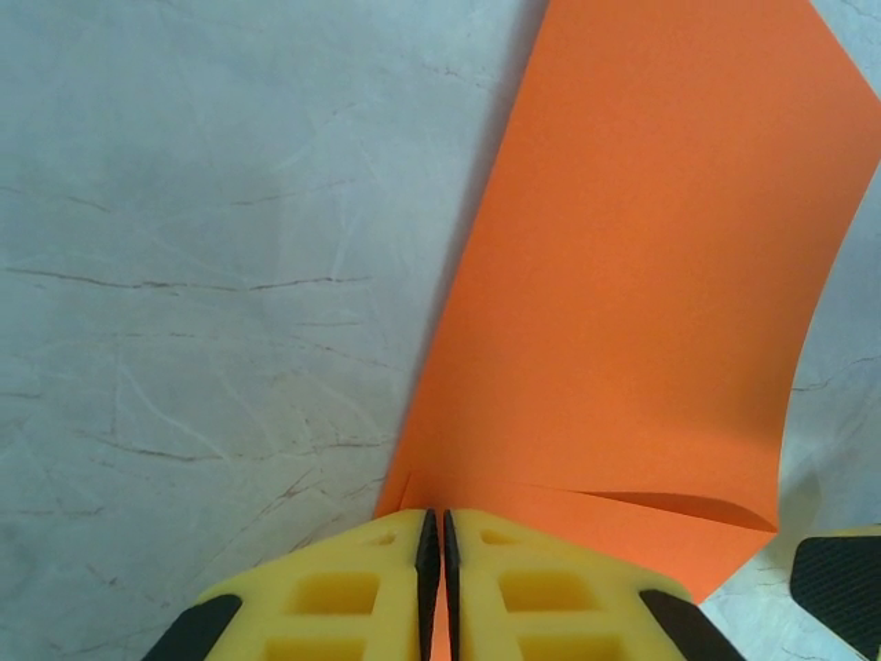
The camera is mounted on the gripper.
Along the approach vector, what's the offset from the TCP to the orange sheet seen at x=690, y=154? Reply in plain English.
Around 0.041 m to go.
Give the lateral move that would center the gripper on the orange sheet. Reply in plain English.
0.050 m right, more or less.
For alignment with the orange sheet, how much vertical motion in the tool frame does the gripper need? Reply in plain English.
Just 0.057 m up.
